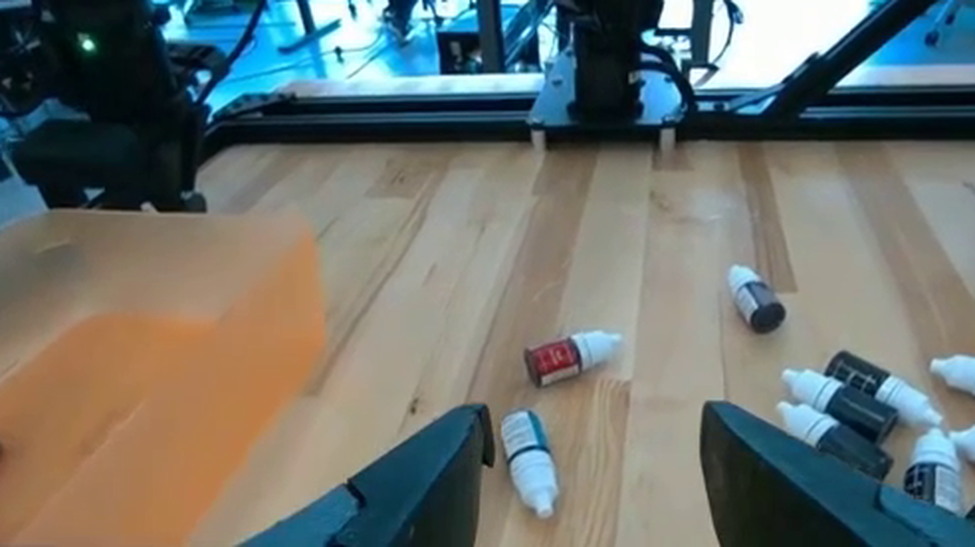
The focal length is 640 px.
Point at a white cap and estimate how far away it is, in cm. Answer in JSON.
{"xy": [795, 415], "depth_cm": 26.8}
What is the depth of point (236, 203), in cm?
50.7
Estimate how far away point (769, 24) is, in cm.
293.4
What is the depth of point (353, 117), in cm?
59.2
